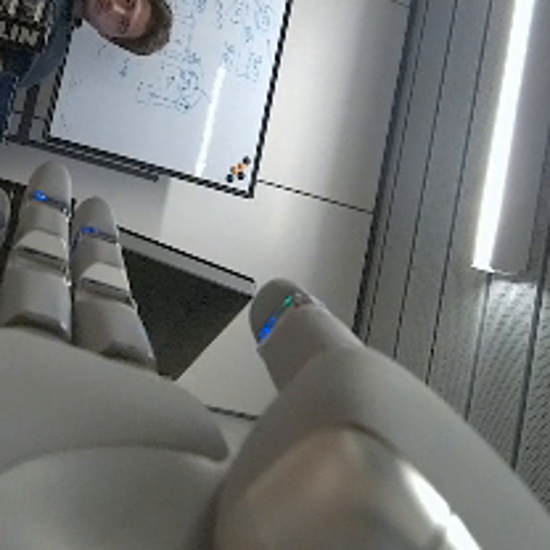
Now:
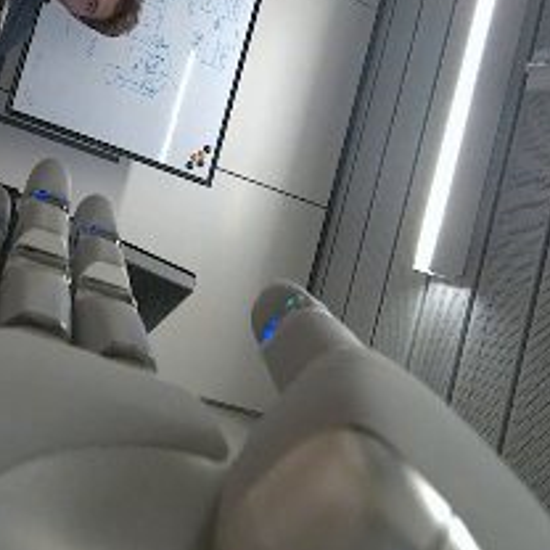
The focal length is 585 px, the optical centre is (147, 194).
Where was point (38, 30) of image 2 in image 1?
[70, 56]
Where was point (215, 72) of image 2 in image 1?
[249, 83]
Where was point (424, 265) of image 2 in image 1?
[483, 262]
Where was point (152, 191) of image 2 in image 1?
[191, 206]
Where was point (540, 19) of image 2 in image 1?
out of view
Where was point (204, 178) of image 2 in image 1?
[246, 191]
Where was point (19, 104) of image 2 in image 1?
[56, 130]
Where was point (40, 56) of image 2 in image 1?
[74, 81]
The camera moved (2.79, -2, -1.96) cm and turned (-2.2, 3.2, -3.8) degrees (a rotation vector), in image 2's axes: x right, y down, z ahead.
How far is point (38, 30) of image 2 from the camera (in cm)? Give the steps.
Match in image 1: (70, 56)
Lens distortion: small, but non-square pixels can throw off triangulation
Estimated depth ≈ 200.6 cm
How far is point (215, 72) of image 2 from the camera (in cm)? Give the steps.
Match in image 1: (249, 83)
Lens distortion: small, but non-square pixels can throw off triangulation
Estimated depth ≈ 218.2 cm
